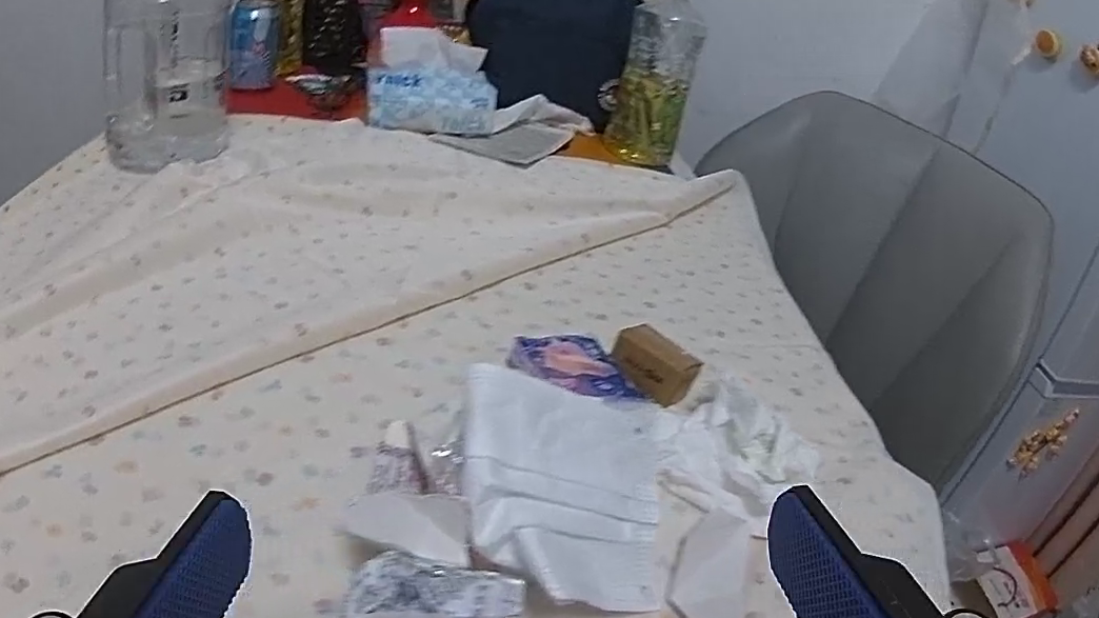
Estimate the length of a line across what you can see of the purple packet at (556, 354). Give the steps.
Physical size ≈ 7.0 cm
Edge pixels: (515, 339), (633, 384)
Size in the image = √((633 - 515)² + (384 - 339)²) = 126 px
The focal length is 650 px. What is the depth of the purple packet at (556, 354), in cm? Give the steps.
Distance from the camera = focal length · physical size / size in the image = 650 · 7.0 / 126 = 36.1 cm
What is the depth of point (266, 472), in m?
0.276
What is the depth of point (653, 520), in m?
0.269
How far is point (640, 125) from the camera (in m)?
0.729
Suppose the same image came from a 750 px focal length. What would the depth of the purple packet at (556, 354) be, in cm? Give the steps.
Distance from the camera = focal length · physical size / size in the image = 750 · 7.0 / 126 = 41.7 cm
